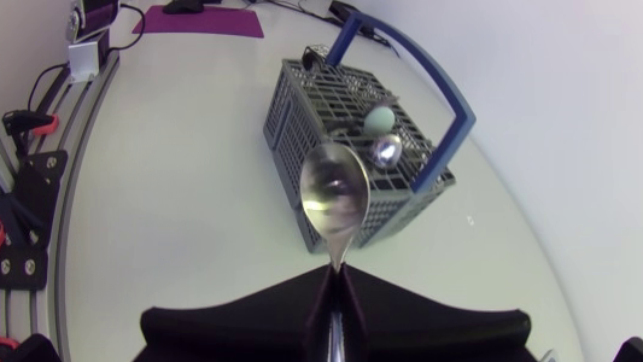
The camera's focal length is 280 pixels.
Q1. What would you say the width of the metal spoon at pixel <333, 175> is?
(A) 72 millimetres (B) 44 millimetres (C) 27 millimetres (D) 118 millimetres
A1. C

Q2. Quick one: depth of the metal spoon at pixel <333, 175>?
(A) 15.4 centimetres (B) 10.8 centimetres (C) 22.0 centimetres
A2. B

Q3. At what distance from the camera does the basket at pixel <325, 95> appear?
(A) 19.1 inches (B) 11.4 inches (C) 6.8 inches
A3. B

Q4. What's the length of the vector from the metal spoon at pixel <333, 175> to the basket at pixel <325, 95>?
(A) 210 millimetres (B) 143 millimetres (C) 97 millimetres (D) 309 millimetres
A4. A

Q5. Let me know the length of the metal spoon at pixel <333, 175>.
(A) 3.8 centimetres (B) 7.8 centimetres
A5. A

